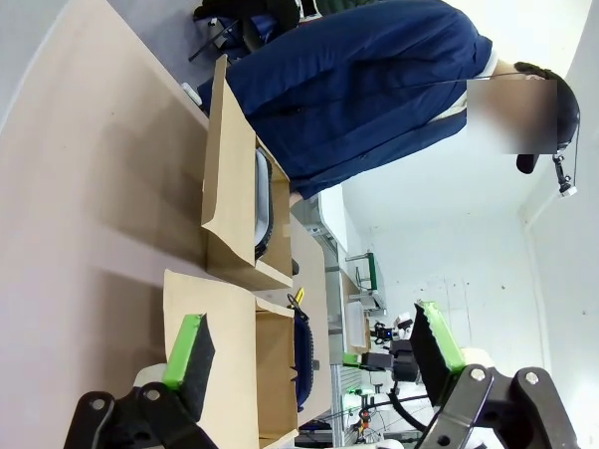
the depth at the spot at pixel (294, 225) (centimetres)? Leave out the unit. 103.8
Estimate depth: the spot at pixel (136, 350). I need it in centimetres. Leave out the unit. 37.5
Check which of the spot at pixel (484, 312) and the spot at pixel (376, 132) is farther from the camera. spot at pixel (484, 312)
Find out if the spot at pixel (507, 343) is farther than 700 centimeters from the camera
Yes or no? no
